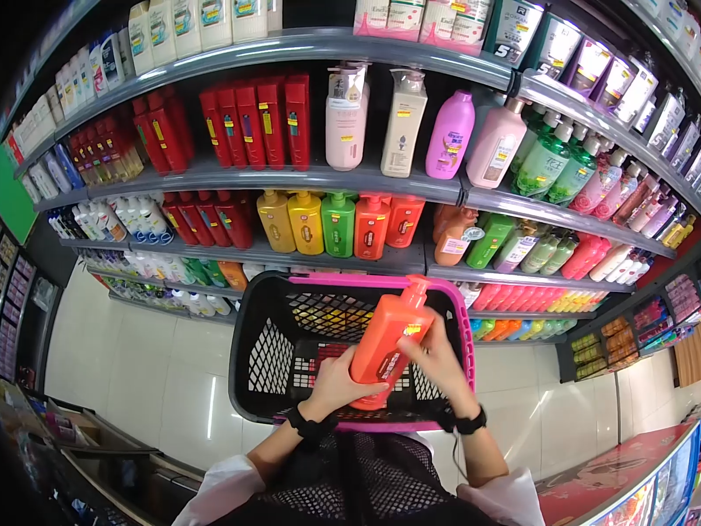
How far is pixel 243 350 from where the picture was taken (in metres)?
0.60

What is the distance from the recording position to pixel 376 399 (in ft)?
1.36

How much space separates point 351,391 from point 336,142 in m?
0.44

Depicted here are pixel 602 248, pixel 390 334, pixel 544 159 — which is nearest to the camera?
pixel 390 334

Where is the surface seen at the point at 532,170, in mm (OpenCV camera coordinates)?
(391, -209, 466)

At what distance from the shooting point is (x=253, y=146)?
1.648ft

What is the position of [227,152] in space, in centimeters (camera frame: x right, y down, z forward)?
(-28.2, -24.6, 52.3)

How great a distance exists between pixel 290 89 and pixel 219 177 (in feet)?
0.99

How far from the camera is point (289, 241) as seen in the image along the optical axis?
31.07 inches

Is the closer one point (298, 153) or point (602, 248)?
point (298, 153)

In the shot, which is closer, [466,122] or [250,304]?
[466,122]

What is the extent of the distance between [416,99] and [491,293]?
85.5 cm

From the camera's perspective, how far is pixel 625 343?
2.570 ft

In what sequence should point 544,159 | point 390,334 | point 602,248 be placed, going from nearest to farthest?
point 390,334 → point 544,159 → point 602,248

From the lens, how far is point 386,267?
87.6 cm

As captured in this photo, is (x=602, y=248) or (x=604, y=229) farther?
(x=602, y=248)

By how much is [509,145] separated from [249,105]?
508 mm

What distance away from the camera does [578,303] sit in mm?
972

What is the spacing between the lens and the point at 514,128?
1.304 ft

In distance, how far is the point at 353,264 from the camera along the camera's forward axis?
0.87m

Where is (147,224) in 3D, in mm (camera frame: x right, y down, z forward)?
(-734, -141, 751)

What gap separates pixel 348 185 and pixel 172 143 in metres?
0.46

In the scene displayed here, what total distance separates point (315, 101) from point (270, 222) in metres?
0.35
